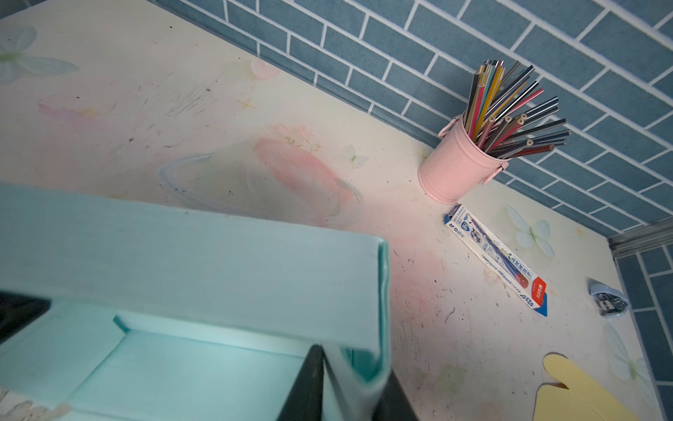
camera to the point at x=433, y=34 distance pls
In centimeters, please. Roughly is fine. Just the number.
37
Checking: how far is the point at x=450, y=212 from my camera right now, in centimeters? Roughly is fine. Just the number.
41
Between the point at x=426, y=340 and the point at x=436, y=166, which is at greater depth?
point at x=436, y=166
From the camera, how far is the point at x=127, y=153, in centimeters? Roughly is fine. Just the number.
30
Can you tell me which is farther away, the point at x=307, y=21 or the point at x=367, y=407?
point at x=307, y=21
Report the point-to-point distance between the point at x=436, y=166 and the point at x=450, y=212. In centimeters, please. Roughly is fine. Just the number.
8
